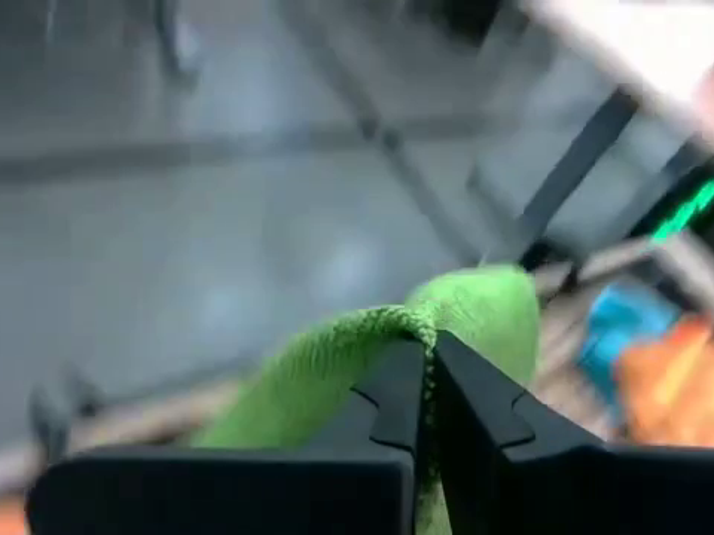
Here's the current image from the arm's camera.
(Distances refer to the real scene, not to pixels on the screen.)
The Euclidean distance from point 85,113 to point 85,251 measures 0.702 metres.
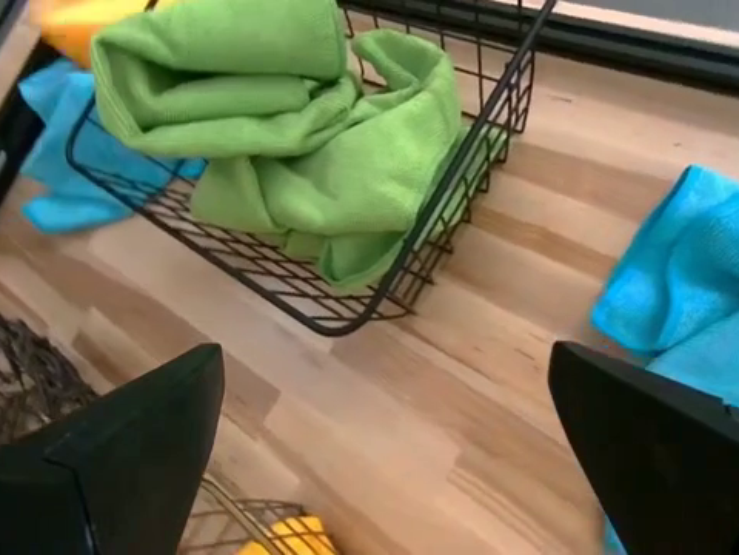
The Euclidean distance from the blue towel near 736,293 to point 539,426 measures 0.132 metres.
